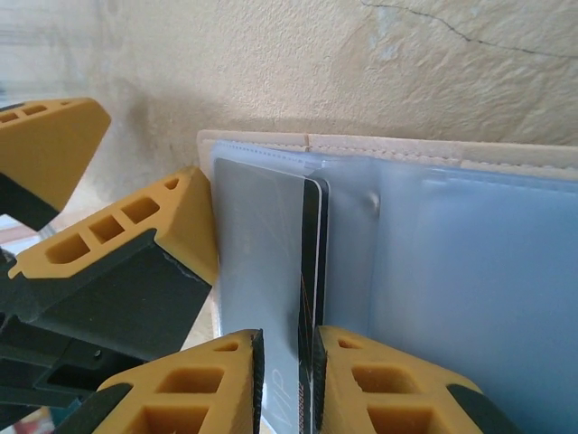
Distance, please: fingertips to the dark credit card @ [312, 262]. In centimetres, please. 2.2 centimetres
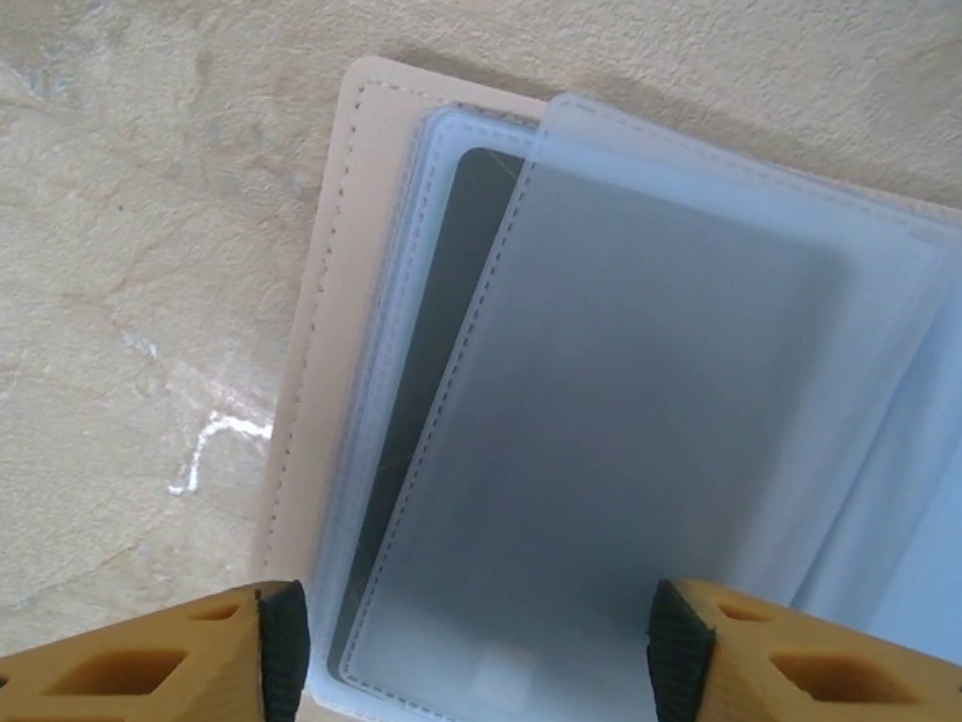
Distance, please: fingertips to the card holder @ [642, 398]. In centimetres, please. 3.9 centimetres
